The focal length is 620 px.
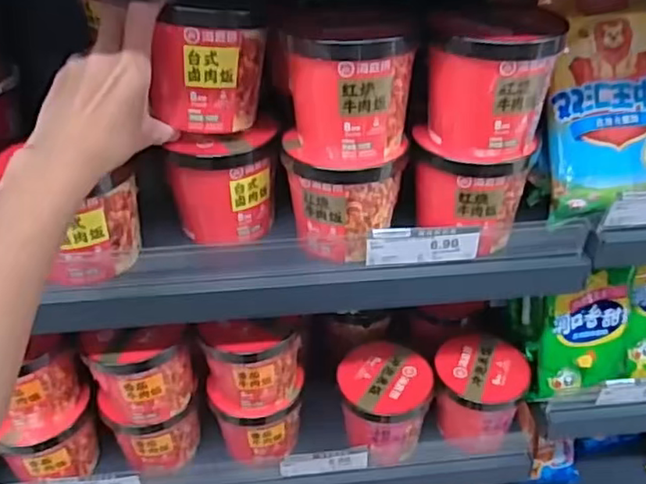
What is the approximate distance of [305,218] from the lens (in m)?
0.555

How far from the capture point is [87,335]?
0.636 meters

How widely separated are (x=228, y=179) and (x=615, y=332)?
0.465m

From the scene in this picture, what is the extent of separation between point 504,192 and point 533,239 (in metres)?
0.083

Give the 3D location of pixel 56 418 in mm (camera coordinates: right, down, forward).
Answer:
(-289, 192, 682)

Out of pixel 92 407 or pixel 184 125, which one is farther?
pixel 92 407

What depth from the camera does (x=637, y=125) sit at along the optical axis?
55.8 centimetres

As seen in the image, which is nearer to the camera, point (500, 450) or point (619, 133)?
point (619, 133)

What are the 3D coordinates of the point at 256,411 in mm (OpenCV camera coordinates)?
(-73, 187, 682)

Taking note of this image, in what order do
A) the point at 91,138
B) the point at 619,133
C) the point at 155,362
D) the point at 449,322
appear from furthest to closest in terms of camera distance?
the point at 449,322 → the point at 155,362 → the point at 619,133 → the point at 91,138

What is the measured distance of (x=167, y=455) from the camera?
718 millimetres

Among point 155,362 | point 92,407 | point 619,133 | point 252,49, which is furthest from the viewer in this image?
point 92,407

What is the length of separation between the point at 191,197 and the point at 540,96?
1.043 feet

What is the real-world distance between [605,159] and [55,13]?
0.696 meters

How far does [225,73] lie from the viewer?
502 millimetres

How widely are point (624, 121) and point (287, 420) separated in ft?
1.562

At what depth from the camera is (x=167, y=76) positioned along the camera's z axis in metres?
0.518

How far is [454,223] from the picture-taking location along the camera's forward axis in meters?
0.544

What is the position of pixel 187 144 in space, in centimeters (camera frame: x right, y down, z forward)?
(-11.9, -8.5, 54.5)

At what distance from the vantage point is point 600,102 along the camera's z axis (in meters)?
0.560

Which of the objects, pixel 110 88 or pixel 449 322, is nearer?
pixel 110 88

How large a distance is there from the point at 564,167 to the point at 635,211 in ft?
0.243

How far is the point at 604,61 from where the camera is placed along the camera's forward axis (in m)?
0.557
